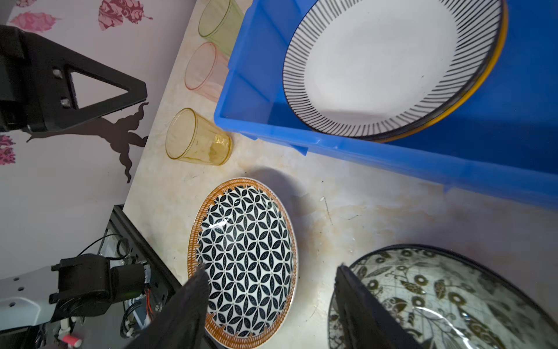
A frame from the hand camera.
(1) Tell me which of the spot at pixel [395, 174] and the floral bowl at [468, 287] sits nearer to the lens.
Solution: The closer one is the floral bowl at [468, 287].
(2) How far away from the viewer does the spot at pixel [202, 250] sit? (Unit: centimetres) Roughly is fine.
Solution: Maybe 34 centimetres.
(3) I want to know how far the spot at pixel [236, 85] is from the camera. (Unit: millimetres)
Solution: It's about 269 millimetres away.
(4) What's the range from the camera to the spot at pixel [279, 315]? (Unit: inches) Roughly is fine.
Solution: It's 9 inches away.
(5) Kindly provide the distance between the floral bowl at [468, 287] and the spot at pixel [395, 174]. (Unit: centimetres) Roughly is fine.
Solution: roughly 11 centimetres
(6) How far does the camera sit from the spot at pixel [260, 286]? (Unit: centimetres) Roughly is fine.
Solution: The depth is 27 centimetres.
